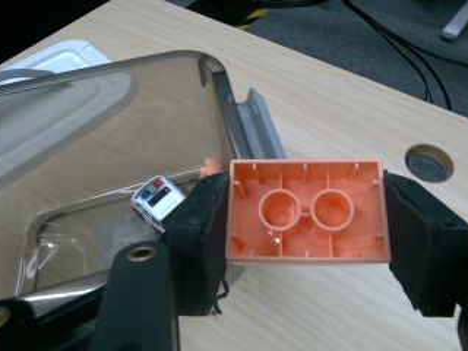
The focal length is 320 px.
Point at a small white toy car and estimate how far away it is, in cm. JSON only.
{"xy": [158, 196], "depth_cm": 26.7}
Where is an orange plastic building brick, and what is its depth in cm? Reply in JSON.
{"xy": [307, 208], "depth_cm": 9.5}
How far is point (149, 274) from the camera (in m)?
0.060
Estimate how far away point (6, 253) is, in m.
0.289
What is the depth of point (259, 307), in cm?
25.8
